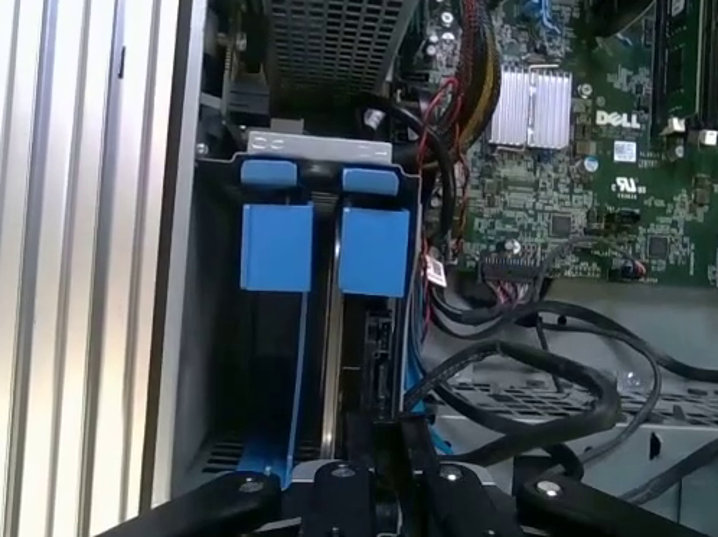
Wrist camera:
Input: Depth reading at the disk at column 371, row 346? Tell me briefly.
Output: Roughly 17.8 centimeters.
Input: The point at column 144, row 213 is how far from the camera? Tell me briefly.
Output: I'd estimate 31.6 centimeters.
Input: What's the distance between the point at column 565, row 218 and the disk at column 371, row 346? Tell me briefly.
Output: About 18.9 centimeters.
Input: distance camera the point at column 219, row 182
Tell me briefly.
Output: About 18.4 centimeters.
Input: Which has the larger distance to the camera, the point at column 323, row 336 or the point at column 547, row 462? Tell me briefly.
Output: The point at column 547, row 462 is farther.
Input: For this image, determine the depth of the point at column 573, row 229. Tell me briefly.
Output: Looks like 32.4 centimeters.
